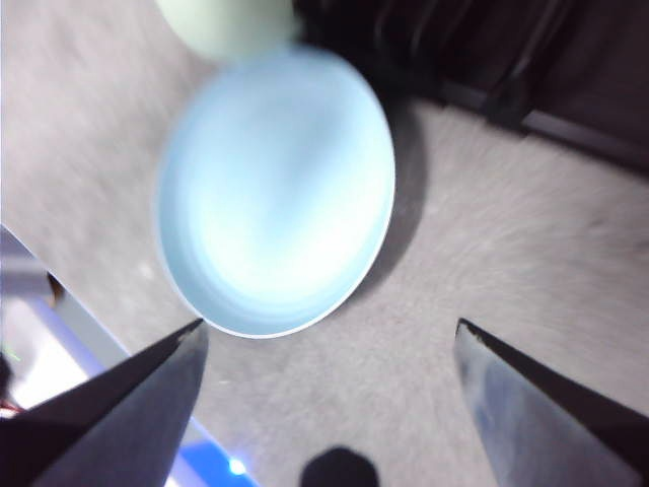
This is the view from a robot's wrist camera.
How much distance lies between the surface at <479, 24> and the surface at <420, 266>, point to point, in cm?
It's about 14.6 cm.
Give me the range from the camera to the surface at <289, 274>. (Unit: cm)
It's 32.5 cm away.
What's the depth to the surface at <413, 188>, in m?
It's 0.295 m away.
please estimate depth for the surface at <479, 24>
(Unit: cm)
Estimated at 26.6 cm.
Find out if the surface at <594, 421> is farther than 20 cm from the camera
Nope.
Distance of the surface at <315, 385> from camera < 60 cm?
Yep.
